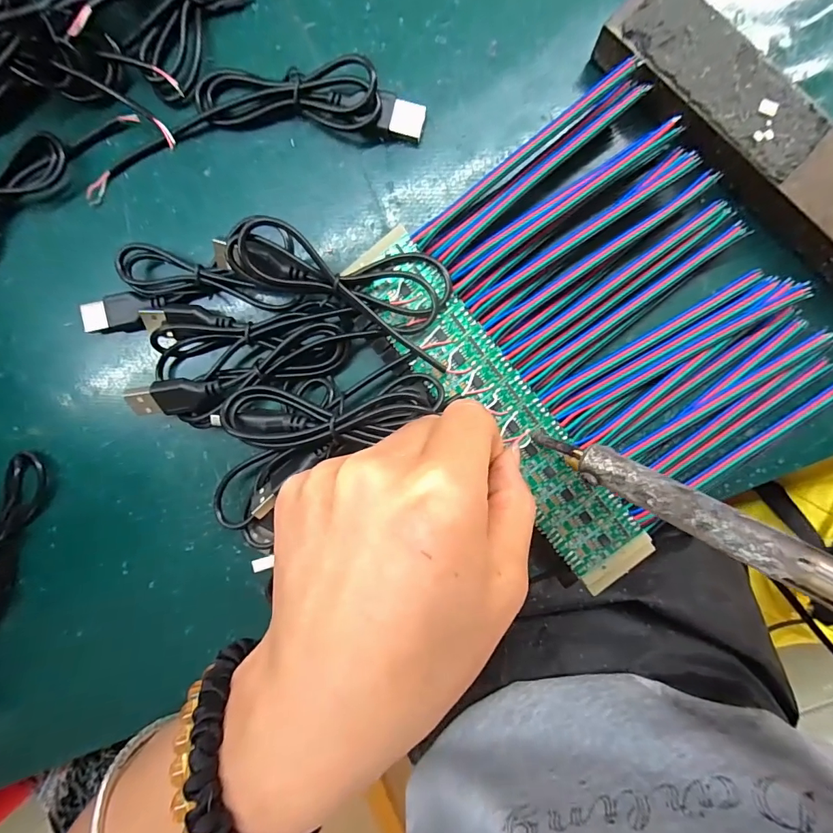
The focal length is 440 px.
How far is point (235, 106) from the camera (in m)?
0.17
